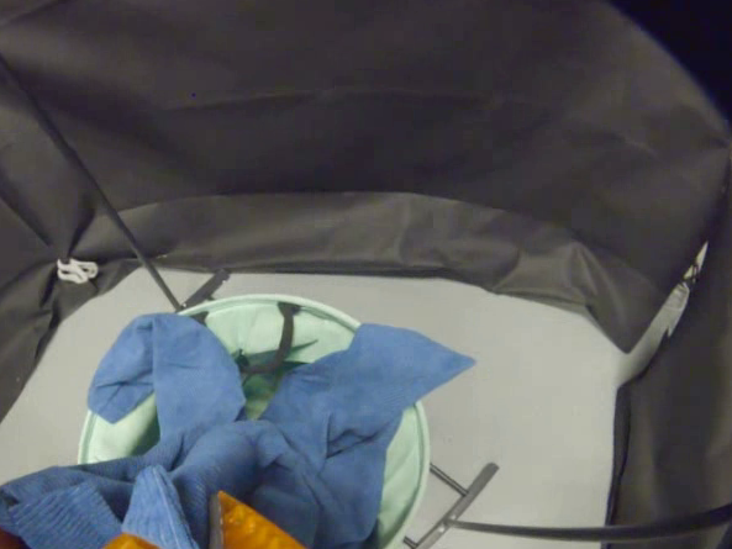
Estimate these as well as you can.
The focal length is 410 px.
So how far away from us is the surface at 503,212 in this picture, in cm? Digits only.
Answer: 93.3
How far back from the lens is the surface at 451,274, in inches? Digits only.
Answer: 39.7
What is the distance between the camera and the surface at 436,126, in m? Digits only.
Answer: 0.706
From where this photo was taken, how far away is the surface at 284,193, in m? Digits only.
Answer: 0.824
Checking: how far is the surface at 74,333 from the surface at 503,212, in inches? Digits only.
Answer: 44.7
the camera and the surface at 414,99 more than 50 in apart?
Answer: No.
